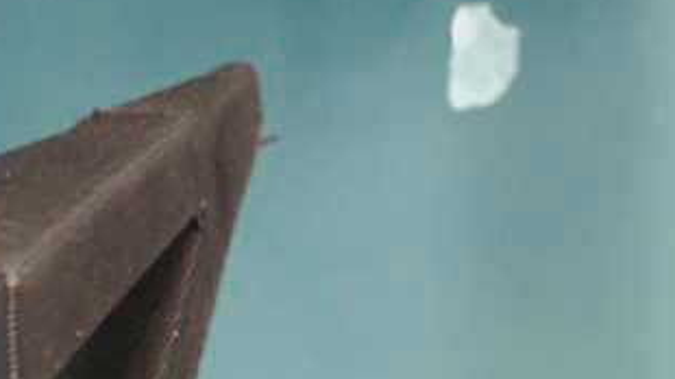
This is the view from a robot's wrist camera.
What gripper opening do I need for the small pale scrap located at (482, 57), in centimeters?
Roughly 1.2 cm.
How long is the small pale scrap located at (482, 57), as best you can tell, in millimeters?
Roughly 18 mm.
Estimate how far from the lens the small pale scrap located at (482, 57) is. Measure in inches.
Roughly 9.5 in.
